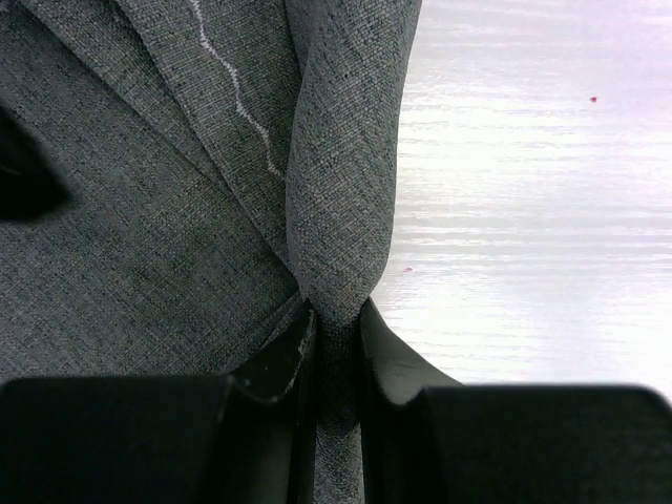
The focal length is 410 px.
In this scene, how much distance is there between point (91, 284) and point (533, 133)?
181 mm

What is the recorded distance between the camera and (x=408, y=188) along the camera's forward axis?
0.16m

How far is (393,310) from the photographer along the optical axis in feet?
0.54

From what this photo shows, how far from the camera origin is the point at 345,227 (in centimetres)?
11.8

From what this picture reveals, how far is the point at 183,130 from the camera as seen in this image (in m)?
0.15

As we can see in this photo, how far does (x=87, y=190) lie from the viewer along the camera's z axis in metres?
0.15

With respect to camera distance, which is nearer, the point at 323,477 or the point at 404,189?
the point at 323,477

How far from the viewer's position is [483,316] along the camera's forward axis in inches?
6.52

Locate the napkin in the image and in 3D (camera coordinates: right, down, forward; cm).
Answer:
(347, 189), at (0.1, -1.8, 11.7)

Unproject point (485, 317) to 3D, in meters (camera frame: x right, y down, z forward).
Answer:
(0.058, 0.026, 0.166)

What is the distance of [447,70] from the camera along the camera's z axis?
15.5 centimetres

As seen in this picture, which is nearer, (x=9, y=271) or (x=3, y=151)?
(x=3, y=151)

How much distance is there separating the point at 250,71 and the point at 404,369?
12.3 cm

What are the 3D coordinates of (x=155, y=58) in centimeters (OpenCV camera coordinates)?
(-6.6, -7.0, 14.6)

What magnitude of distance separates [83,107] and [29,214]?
8.0 cm

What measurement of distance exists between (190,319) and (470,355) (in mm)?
113

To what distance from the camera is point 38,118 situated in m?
0.15

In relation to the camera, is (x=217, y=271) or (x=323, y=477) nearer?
(x=323, y=477)
